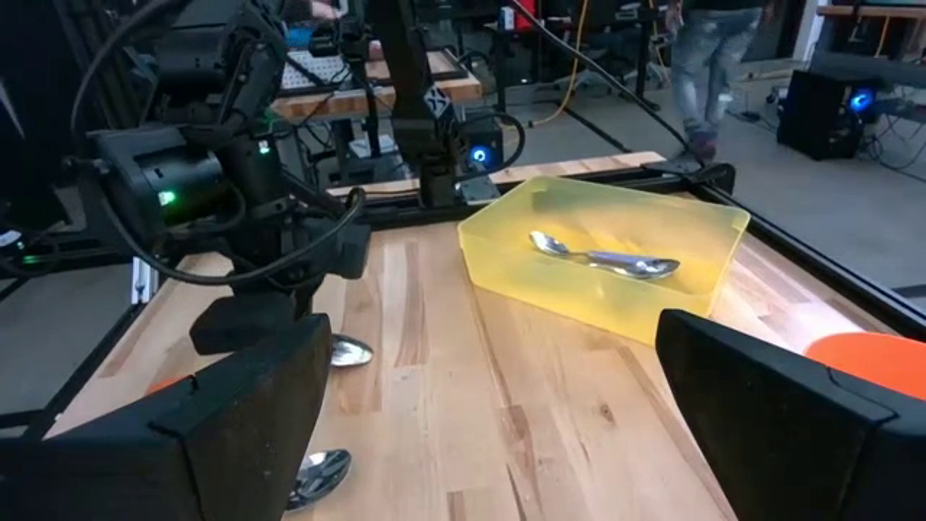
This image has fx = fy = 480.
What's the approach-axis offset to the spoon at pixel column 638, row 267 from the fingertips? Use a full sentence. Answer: Along the gripper's pointing direction, the spoon at pixel column 638, row 267 lies ahead of the fingertips by 36.8 cm.
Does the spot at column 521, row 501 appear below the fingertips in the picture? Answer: Yes.
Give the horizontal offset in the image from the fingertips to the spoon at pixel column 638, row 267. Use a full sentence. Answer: In the left-right direction, the spoon at pixel column 638, row 267 is displaced from the claw by 17.4 cm right.
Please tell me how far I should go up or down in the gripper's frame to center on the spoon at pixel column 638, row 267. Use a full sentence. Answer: The TCP, moving up or down in the gripper frame to center on the spoon at pixel column 638, row 267, needs to go 12.7 cm down.
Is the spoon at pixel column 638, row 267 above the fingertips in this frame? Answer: Yes.
